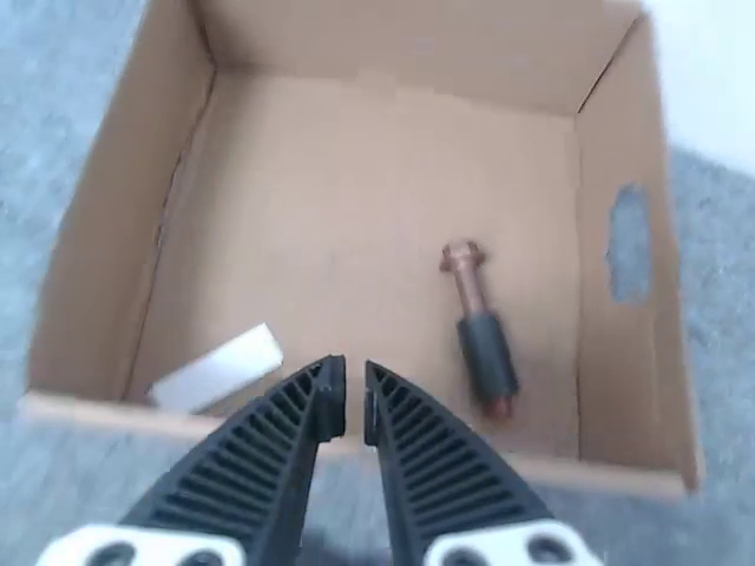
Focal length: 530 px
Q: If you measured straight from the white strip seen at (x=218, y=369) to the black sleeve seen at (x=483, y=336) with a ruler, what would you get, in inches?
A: 4.2 inches
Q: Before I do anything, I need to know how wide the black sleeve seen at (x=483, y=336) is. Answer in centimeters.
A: 1.8 centimeters
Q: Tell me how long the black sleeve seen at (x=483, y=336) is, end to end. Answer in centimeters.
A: 3.6 centimeters
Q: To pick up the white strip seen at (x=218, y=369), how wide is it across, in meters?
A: 0.019 meters
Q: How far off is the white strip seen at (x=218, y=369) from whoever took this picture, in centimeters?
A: 21.2 centimeters
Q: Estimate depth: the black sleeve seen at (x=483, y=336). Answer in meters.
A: 0.214 meters
